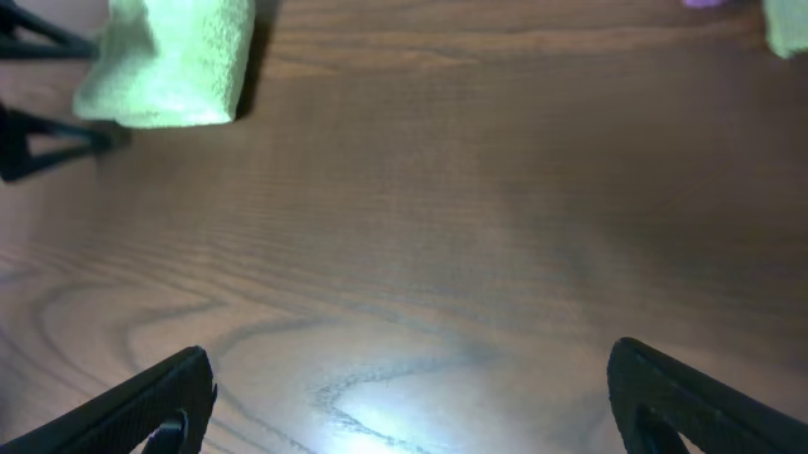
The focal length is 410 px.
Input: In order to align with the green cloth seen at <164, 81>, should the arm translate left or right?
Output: Left.
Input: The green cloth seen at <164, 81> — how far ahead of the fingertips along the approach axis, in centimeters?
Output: About 26.6 centimeters.
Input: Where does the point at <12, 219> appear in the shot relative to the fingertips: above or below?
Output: Above.
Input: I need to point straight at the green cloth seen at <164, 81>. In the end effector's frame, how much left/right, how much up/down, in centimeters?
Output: Left: 18.8 centimeters and up: 4.2 centimeters.
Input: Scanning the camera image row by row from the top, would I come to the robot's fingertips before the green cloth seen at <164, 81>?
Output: No.
